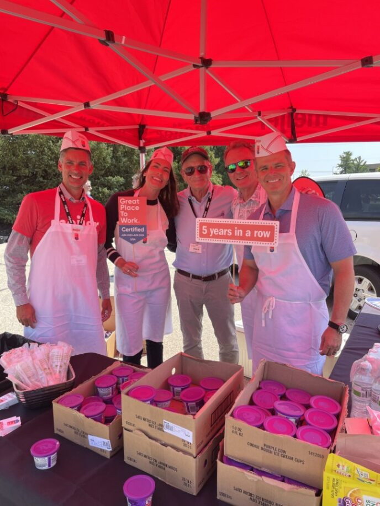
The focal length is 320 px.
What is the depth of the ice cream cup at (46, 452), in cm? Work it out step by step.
Edges: (45, 438), (45, 470)
Actual size ~ 9.5 cm
Size in the image = 470 - 438 = 32 px
Depth = focal length * actual size / size in the image = 320 * 9.5 / 32 = 95.0 cm
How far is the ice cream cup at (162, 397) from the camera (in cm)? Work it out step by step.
Edges: (153, 398), (172, 398)
Actual size ~ 6.3 cm
Size in the image = 172 - 153 = 19 px
Depth = focal length * actual size / size in the image = 320 * 6.3 / 19 = 106.1 cm
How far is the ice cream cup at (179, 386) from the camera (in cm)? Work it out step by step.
Edges: (167, 382), (191, 382)
Actual size ~ 8.8 cm
Size in the image = 191 - 167 = 24 px
Depth = focal length * actual size / size in the image = 320 * 8.8 / 24 = 117.3 cm
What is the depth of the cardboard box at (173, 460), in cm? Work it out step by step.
Edges: (124, 460), (216, 461)
Actual size ~ 26.6 cm
Size in the image = sqrt((216 - 124)**2 + (461 - 460)**2) = 92 px
Depth = focal length * actual size / size in the image = 320 * 26.6 / 92 = 92.5 cm
